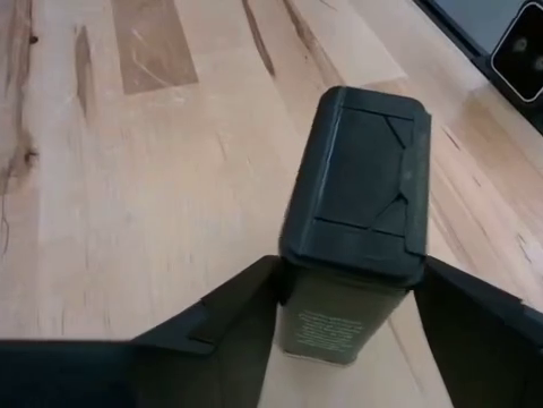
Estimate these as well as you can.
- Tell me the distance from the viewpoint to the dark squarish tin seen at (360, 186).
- 8.1 centimeters
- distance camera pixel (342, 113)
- 9.2 centimeters
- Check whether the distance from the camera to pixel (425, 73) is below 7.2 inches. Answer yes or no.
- no
